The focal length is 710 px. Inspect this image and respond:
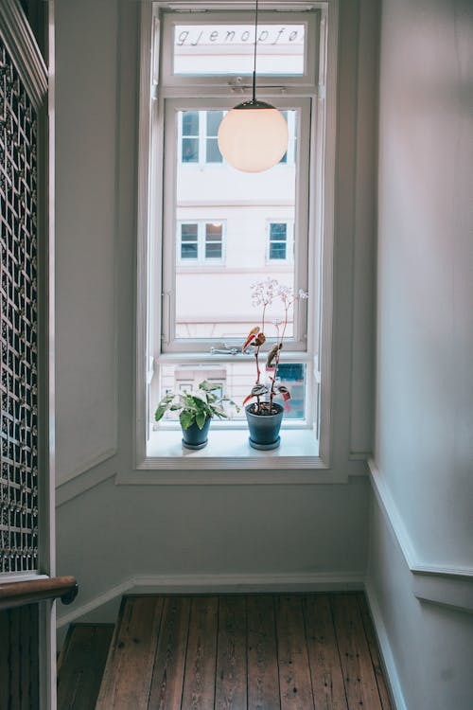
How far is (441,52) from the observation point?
200cm

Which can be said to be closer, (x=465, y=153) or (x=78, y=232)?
(x=465, y=153)

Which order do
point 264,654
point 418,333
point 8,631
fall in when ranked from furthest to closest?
1. point 264,654
2. point 418,333
3. point 8,631

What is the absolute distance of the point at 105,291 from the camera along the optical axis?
10.1 feet

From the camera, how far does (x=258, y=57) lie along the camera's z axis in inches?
126

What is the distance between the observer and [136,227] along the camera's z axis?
3051 mm

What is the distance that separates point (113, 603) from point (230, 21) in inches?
106

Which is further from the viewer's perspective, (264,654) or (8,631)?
(264,654)

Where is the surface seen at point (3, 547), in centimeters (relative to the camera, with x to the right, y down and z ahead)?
(-50, 41, 151)

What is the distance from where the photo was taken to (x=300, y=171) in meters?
3.35

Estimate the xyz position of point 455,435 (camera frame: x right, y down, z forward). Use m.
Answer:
(0.58, 0.22, 1.88)

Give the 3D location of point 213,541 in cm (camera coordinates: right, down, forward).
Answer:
(-11, 86, 327)

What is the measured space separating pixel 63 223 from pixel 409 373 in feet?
5.21

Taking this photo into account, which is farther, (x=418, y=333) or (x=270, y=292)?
(x=270, y=292)

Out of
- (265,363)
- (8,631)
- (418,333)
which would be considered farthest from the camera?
(265,363)

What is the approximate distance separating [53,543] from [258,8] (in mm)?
2477

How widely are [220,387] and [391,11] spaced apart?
5.78 feet

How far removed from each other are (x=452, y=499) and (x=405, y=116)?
4.45 feet

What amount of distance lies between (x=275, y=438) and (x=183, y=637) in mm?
957

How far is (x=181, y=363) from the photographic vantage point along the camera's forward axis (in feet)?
11.2

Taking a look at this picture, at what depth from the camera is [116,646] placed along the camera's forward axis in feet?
9.71

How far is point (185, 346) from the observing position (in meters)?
3.45

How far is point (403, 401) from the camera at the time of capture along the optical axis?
2521 mm
